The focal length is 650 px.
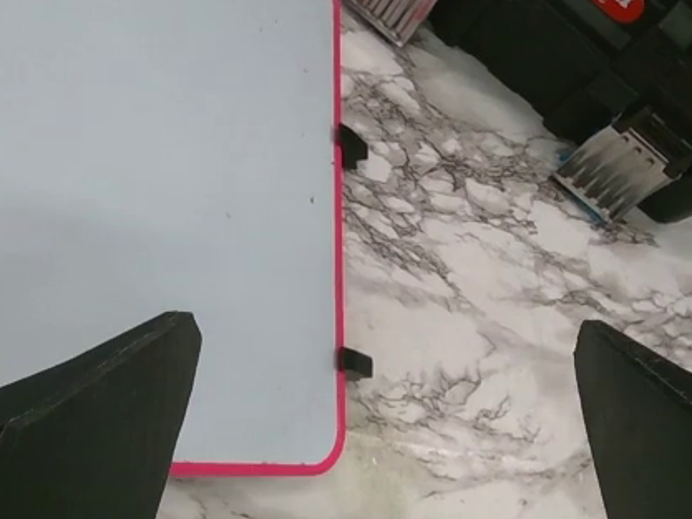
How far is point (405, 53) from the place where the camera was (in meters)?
0.52

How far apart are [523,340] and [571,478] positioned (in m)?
0.10

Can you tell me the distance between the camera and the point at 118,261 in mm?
301

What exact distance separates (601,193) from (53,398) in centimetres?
47.9

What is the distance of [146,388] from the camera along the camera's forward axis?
125 millimetres

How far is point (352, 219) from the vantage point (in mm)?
455

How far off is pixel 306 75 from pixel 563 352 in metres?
0.27

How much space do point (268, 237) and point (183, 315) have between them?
22.6 cm

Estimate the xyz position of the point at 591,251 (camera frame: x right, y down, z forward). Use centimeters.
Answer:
(19.8, -0.7, 50.9)

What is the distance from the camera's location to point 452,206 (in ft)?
1.58

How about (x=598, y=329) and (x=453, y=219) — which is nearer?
(x=598, y=329)

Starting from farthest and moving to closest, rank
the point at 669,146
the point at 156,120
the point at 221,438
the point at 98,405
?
the point at 669,146 > the point at 156,120 > the point at 221,438 > the point at 98,405

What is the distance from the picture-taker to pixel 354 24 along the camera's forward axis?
20.06 inches

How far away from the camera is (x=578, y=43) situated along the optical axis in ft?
1.42

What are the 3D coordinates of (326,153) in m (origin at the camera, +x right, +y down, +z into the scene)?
(-0.012, -0.069, 0.424)

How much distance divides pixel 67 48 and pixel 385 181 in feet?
0.76

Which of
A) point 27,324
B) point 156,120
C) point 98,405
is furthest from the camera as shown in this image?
point 156,120

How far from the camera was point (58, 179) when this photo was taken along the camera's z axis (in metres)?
0.29

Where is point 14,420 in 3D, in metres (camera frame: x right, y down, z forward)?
(-0.044, 0.021, 0.089)

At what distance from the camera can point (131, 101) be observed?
12.91 inches

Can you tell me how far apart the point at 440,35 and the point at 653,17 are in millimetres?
179

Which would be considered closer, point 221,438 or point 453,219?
point 221,438

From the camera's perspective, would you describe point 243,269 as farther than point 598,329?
Yes
